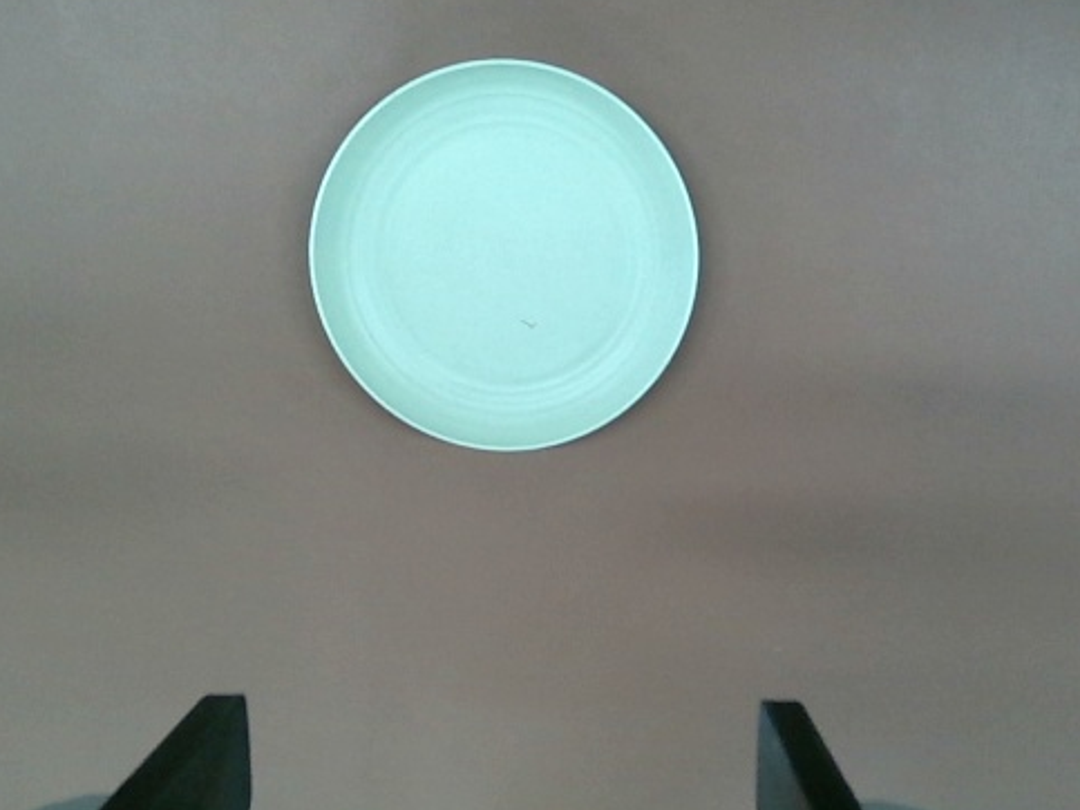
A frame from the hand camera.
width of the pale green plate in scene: 22.7 centimetres
